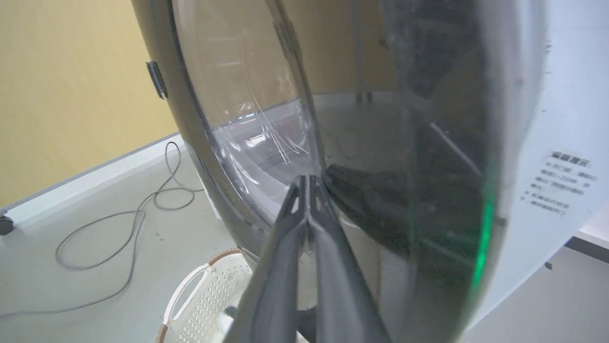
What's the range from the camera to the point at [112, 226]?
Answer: 74.5 cm.
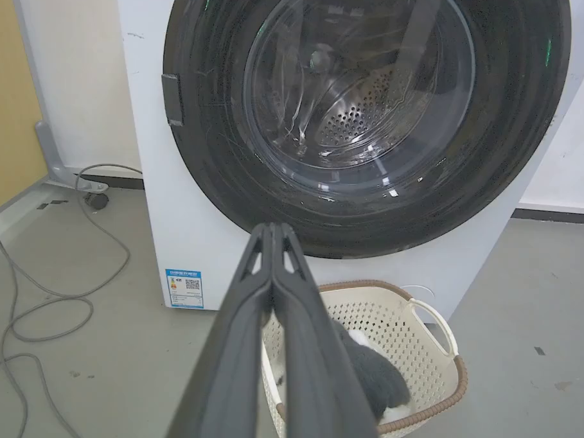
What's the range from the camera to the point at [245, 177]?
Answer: 46.3 cm.
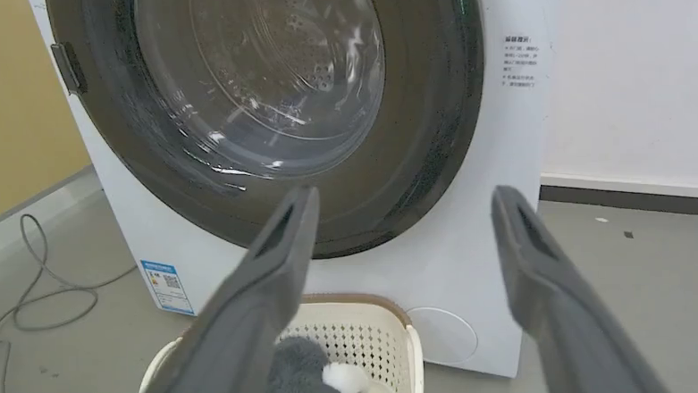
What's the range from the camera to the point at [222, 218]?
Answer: 57.6 cm.
